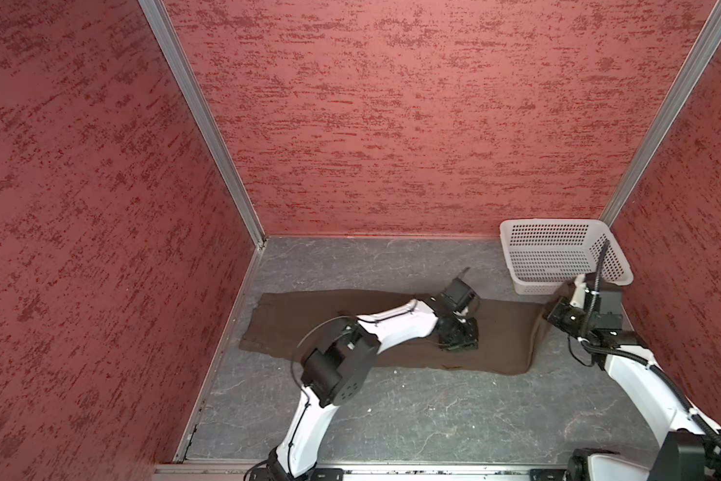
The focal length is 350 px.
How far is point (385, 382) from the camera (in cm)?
91.1
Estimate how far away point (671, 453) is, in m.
0.429
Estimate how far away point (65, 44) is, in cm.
56.8
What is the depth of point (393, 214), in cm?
120.0
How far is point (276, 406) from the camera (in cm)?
87.0
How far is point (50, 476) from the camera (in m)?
0.548
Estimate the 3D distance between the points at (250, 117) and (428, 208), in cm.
57.4
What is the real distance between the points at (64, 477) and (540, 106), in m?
1.226
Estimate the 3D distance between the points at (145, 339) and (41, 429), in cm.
22.7
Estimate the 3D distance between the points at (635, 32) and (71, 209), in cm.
116.1
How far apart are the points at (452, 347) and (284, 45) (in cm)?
79.9
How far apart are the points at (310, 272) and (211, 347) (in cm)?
35.0
